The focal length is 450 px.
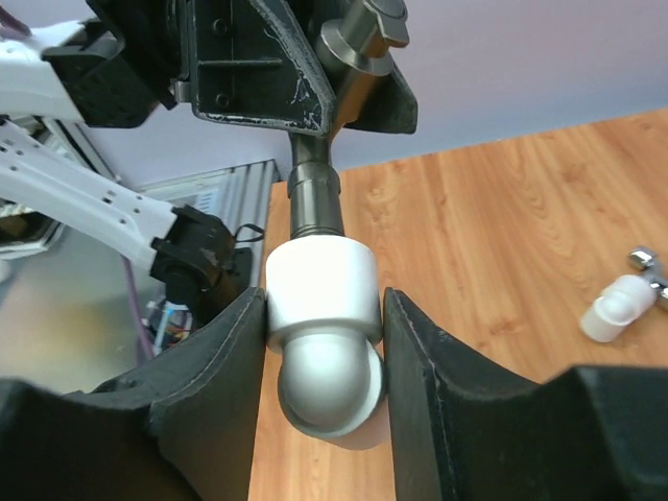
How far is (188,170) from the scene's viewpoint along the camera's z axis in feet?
2.620

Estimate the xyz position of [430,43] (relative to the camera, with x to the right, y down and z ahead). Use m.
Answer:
(0.136, -0.293, 0.632)

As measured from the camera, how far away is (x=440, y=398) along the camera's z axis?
2.69 inches

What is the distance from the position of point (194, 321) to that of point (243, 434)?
0.470m

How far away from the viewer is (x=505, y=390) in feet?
0.222

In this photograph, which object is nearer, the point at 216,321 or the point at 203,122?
the point at 216,321

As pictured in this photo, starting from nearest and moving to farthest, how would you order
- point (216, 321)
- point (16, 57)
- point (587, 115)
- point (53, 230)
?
point (216, 321) < point (16, 57) < point (587, 115) < point (53, 230)

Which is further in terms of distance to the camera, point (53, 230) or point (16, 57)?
point (53, 230)

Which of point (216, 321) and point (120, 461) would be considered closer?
point (120, 461)

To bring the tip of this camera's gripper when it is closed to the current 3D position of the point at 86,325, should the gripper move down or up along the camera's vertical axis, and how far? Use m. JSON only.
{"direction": "down", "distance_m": 0.086}

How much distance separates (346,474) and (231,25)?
38.1cm

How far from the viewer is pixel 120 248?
457mm

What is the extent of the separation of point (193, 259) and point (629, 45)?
2.175ft

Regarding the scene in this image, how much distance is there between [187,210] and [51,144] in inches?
15.93

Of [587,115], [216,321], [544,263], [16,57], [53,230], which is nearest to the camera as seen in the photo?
[216,321]

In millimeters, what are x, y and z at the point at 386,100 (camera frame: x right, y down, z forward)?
(20, -58, 173)

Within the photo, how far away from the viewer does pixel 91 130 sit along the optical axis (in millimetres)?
740

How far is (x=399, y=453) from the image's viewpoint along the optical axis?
0.111 m

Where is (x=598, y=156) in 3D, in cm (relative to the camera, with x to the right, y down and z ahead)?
(36.0, -12.9, 61.4)

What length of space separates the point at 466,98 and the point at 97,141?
2.017 feet

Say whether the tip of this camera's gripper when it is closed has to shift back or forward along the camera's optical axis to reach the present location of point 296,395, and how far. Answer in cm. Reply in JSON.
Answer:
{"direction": "back", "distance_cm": 2.6}

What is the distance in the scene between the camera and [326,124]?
15.0cm

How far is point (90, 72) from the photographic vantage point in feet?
0.947

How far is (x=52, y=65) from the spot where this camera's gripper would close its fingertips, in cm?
27.3

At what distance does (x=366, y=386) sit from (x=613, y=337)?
1.324 feet

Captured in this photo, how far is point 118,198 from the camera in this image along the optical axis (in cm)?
45.0

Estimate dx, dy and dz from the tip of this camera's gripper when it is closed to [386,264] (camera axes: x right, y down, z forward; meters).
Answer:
(0.075, 0.001, 0.420)
